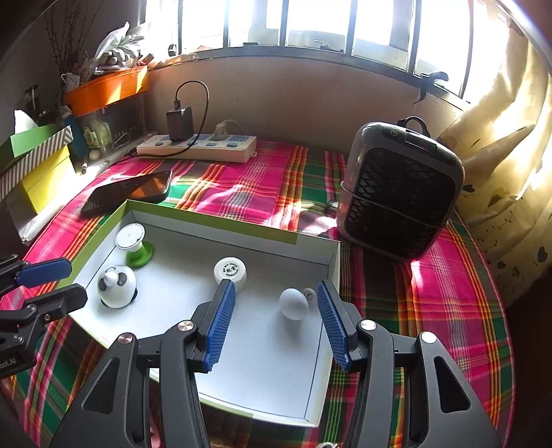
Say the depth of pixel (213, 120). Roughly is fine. 47 cm
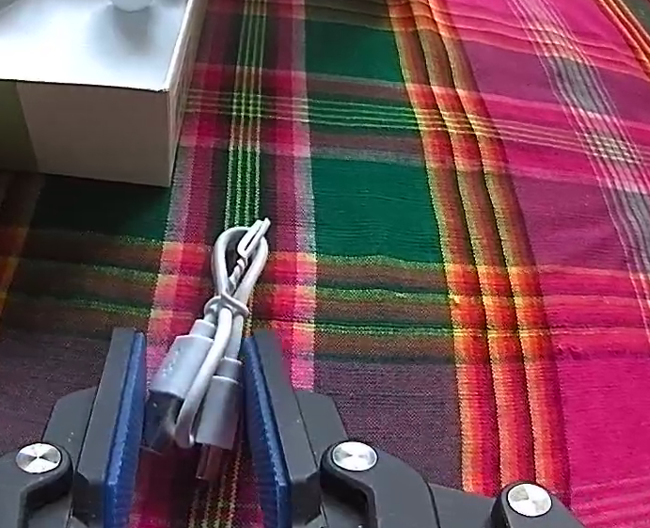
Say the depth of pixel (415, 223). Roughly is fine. 17 cm
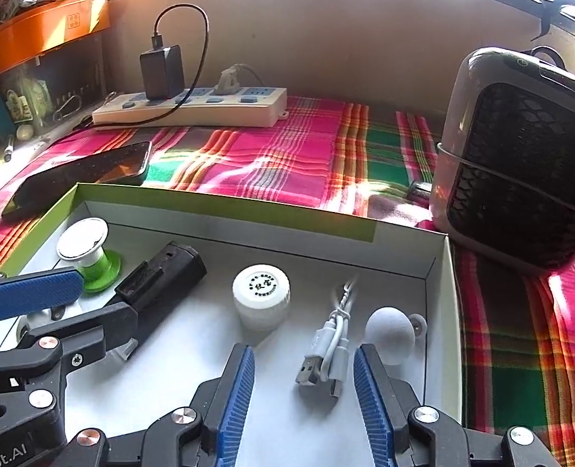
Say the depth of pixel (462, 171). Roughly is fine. 17 cm
